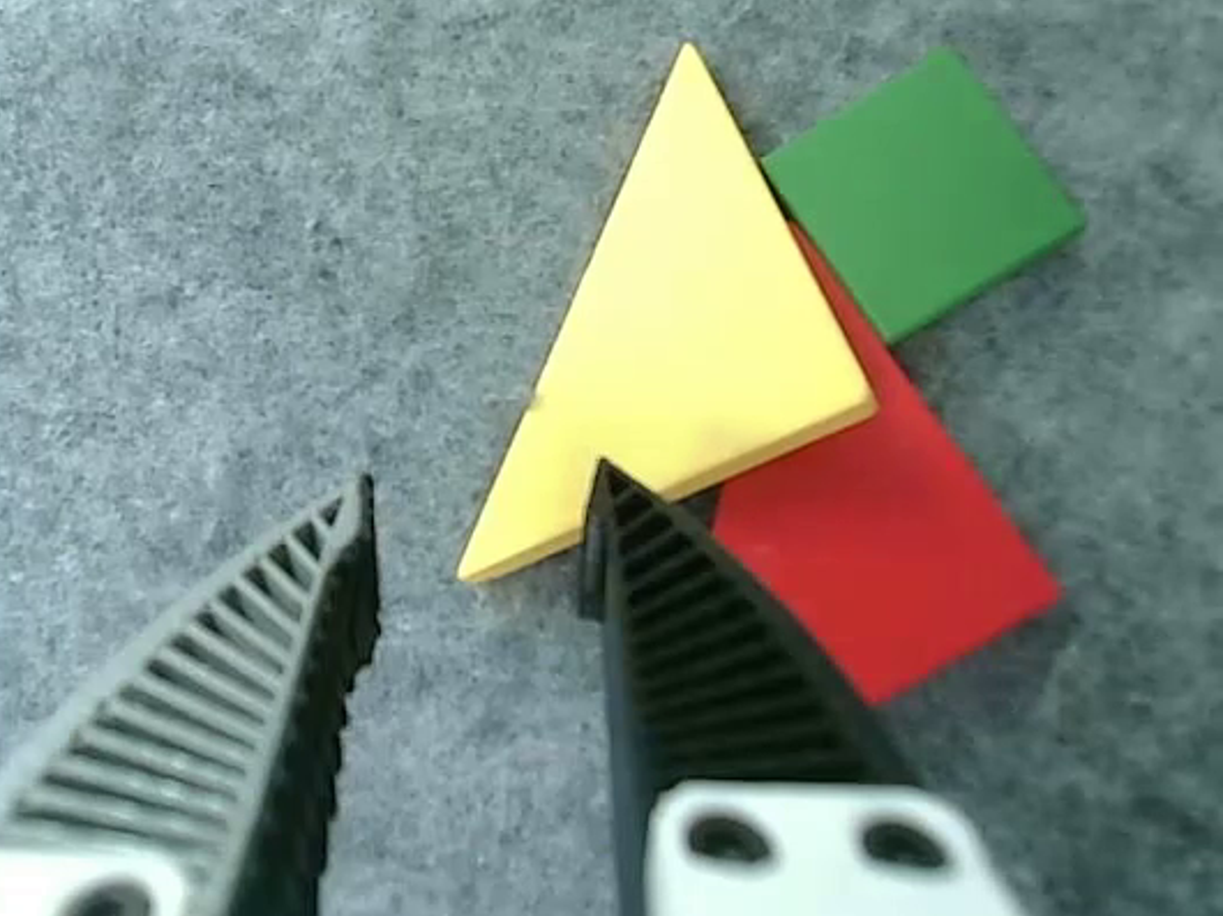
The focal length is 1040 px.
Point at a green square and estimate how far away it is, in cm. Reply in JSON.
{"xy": [924, 194], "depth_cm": 16.0}
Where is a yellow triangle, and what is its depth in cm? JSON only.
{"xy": [695, 356], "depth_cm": 15.6}
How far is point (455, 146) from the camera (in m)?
0.186
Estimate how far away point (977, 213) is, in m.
0.159
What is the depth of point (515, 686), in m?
0.167
